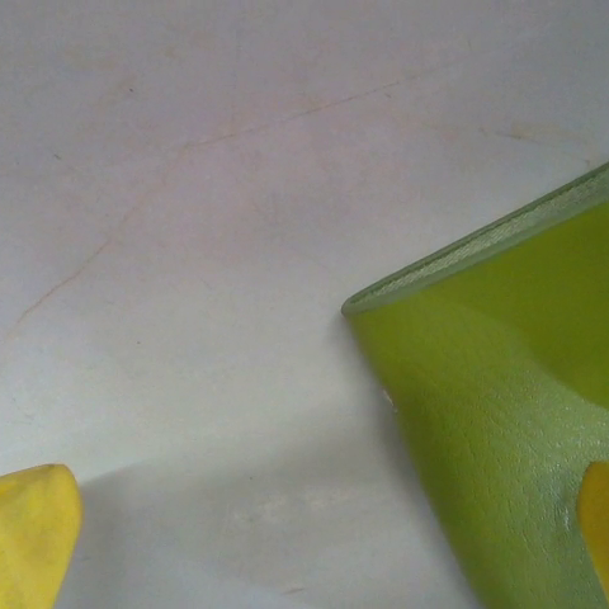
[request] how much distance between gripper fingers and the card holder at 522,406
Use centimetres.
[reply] 4.5
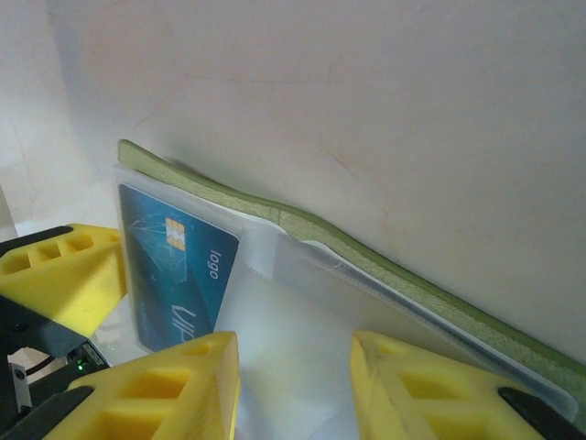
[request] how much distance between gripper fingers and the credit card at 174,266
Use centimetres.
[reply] 5.9
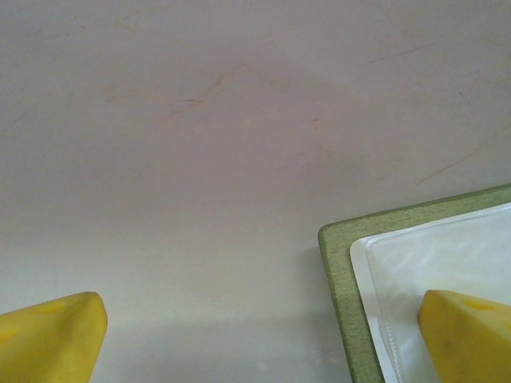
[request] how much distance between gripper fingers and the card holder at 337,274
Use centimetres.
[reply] 3.1
